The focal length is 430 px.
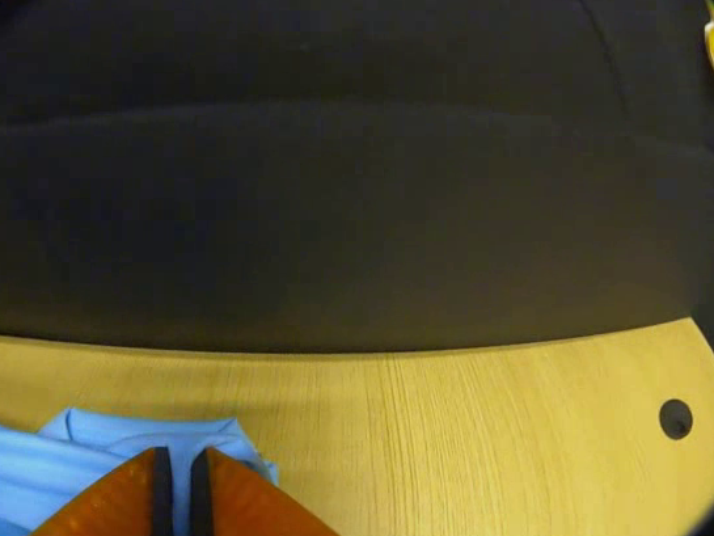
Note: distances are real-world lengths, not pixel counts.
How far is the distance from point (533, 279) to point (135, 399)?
1.030ft

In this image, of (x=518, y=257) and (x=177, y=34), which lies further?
(x=518, y=257)

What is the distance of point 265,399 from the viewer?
0.30 metres

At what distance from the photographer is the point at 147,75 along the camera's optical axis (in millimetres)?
135

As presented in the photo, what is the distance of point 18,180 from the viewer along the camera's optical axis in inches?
6.03

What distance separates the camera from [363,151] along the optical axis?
181 mm

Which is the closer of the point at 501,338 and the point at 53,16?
the point at 53,16

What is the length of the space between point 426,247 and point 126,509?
0.20m

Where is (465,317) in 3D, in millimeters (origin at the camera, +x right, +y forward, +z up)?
(84, 307, -40)

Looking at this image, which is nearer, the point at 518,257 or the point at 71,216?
the point at 71,216

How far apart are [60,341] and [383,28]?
0.39 metres

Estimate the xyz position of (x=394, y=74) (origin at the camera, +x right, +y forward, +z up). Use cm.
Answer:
(2.3, 15.5, 8.6)

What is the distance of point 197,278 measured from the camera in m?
0.23

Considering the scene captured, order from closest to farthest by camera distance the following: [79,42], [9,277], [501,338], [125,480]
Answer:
[125,480], [79,42], [9,277], [501,338]

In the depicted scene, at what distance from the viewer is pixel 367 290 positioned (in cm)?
26.2

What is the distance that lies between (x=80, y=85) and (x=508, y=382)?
0.36m

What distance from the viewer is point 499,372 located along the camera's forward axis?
33.5 cm

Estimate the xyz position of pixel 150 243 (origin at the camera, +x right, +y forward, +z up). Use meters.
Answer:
(-0.110, 0.204, 0.015)

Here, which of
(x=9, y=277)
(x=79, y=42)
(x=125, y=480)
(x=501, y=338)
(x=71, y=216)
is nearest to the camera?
(x=125, y=480)

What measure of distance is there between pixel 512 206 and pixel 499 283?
76mm

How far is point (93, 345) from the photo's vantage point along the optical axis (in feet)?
1.05

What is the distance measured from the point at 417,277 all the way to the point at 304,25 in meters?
0.17

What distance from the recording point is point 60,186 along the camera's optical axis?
0.536 ft
